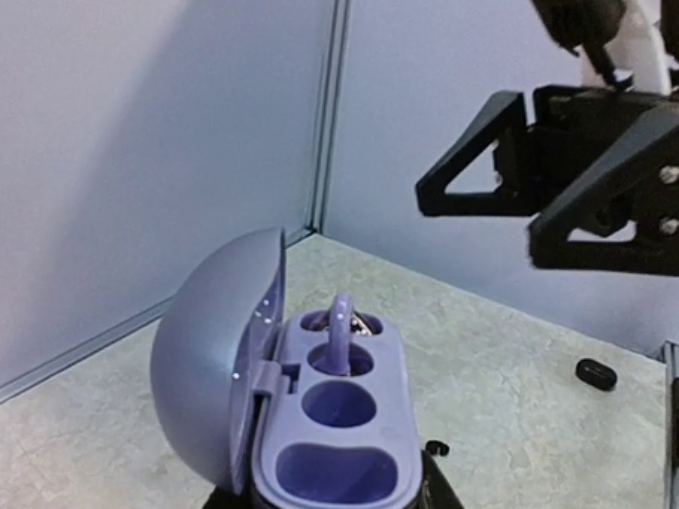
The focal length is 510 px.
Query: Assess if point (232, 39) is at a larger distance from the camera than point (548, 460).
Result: yes
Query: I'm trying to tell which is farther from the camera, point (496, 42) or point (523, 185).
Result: point (496, 42)
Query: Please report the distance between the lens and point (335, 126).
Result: 0.980 meters
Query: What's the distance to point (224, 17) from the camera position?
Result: 0.652 meters
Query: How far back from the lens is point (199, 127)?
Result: 0.692 meters
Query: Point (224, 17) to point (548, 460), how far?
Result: 0.720 meters
